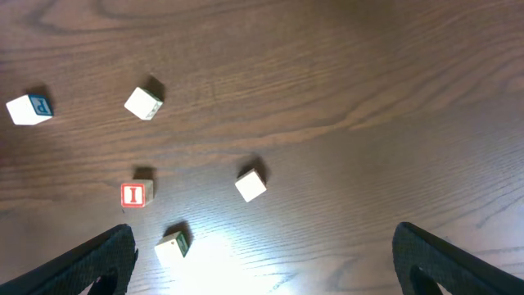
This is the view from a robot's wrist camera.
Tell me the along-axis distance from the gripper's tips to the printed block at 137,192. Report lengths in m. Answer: 0.21 m
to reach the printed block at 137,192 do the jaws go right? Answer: no
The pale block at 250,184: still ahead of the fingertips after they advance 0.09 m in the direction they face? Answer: yes
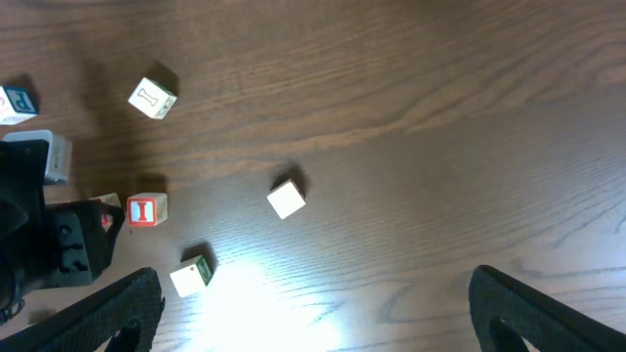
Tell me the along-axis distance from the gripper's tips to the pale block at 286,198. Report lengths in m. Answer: 0.22 m
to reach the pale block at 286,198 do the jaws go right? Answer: no
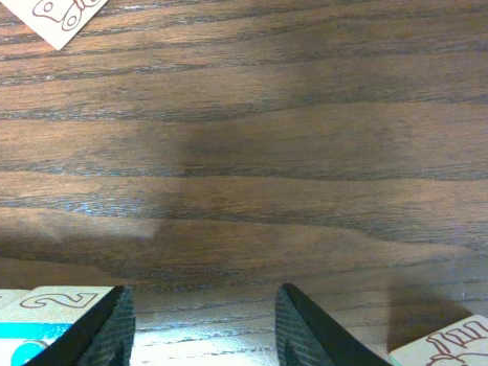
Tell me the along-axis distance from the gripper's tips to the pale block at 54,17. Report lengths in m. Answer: 0.05 m
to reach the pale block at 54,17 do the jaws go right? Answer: no
